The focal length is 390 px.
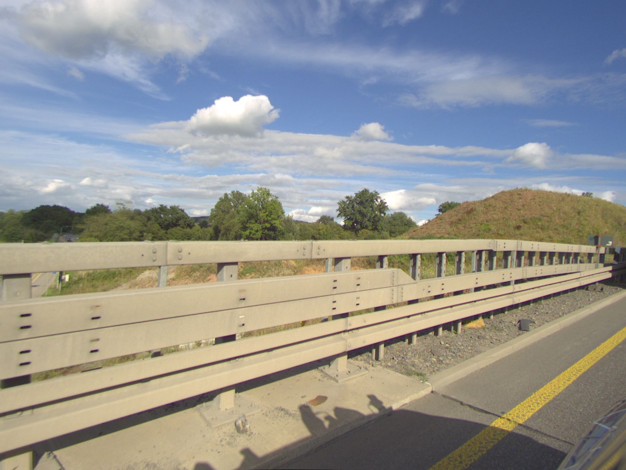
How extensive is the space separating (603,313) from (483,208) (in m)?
77.2

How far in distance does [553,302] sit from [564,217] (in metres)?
74.5

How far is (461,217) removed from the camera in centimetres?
7902

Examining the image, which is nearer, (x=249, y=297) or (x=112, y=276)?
(x=249, y=297)

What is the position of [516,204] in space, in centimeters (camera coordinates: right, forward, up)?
(3862, 7605, 559)

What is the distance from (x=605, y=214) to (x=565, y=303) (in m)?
90.4

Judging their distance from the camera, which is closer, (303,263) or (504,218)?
(303,263)

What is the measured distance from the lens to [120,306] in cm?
4127

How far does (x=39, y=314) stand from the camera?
3835 centimetres

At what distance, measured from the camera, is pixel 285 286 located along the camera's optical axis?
44.2m

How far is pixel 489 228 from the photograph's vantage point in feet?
236

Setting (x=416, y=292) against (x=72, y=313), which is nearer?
(x=416, y=292)

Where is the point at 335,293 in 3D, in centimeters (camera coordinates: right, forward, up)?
(230, 4209, -604)

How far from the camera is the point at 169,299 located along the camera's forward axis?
143 feet

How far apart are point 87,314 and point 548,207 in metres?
76.2

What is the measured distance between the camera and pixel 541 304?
8095mm

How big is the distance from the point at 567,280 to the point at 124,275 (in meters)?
56.6

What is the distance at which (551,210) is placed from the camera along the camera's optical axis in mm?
72764

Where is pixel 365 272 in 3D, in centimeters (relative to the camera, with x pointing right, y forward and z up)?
(50, 383, -35)

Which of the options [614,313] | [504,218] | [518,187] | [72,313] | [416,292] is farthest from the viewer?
[518,187]

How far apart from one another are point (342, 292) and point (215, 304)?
1380 cm

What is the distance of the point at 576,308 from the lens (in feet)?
25.5

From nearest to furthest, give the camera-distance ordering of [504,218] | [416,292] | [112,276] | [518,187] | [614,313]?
[614,313] < [416,292] < [112,276] < [504,218] < [518,187]
